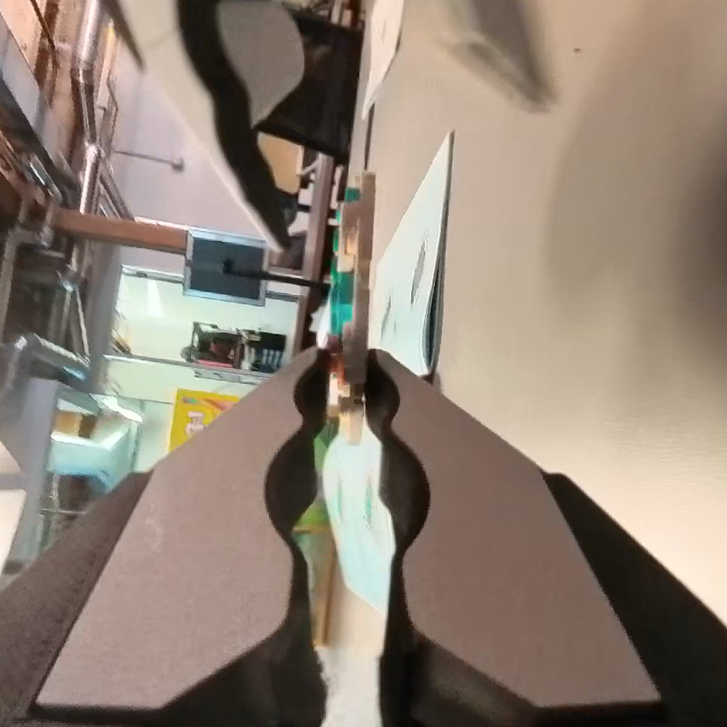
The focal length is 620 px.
<question>Order pixel [321, 202] and the plate near [361, 255] by distance to the camera: which is closest?</question>
<answer>The plate near [361, 255].</answer>
<question>the camera and pixel [321, 638] more than 0.2m apart? Answer yes or no.</question>
<answer>Yes.</answer>
<question>From where the camera sits, does pixel [304, 28] lie nearer than pixel [27, 154]? Answer yes or no.</question>
<answer>Yes.</answer>
<question>What's the distance from my viewpoint to pixel [580, 21]?</question>
<answer>Approximately 0.198m.</answer>
<question>please estimate depth for pixel [422, 673]</question>
<answer>Approximately 0.068m.</answer>
